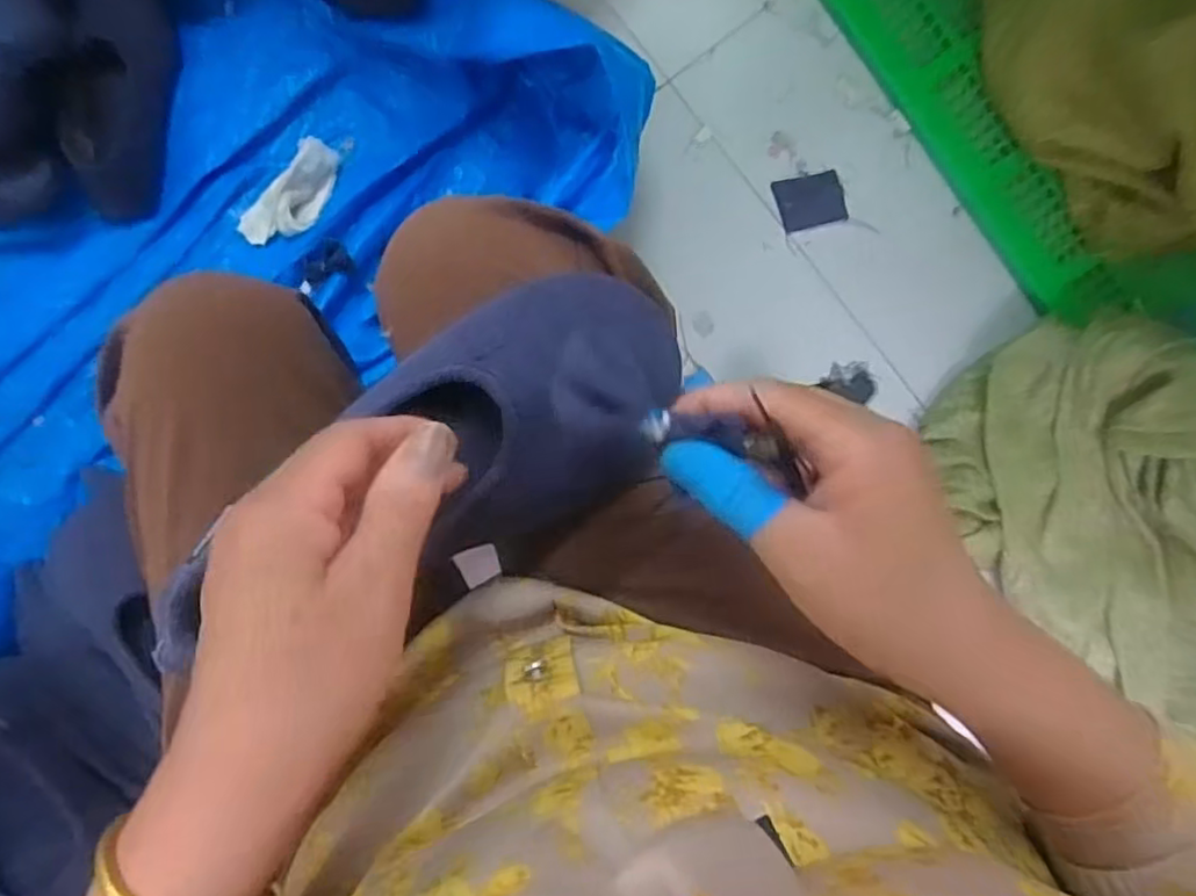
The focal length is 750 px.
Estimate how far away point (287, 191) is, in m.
0.789
